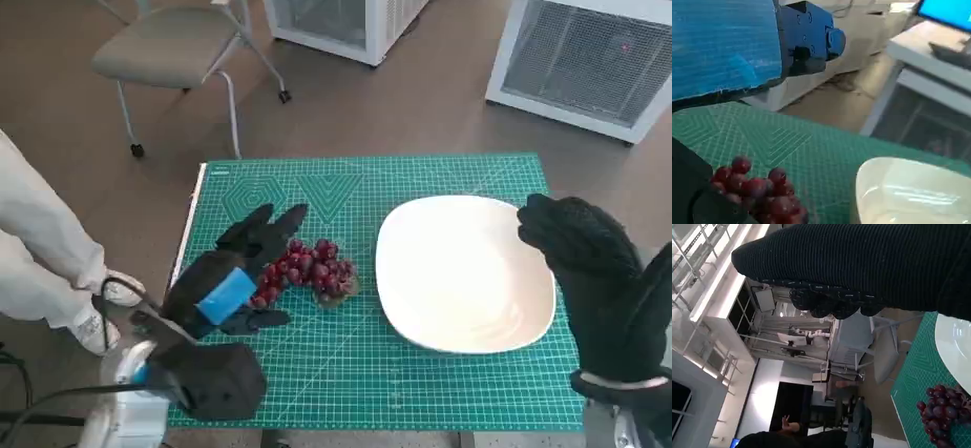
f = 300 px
> Between pixel (848, 55) and the grapes near (764, 209), which is nearer the lens?
the grapes near (764, 209)
> Give me the difference in range between pixel (947, 84) and pixel (791, 191), the first being farther. Measure in metres. A rough figure will do.
1.1 m
> Which is the far one, pixel (891, 5) or pixel (938, 55)?
pixel (891, 5)
> camera to pixel (752, 148) distance pls
Measure in metres. A rough figure will do.
0.4 m
> i need the depth for pixel (919, 102)
Measure in metres. A rough figure will do.
1.5 m
> Please estimate how far pixel (891, 5) lies from the grapes near (764, 209). Measure in metres. A rough figure will do.
3.3 m
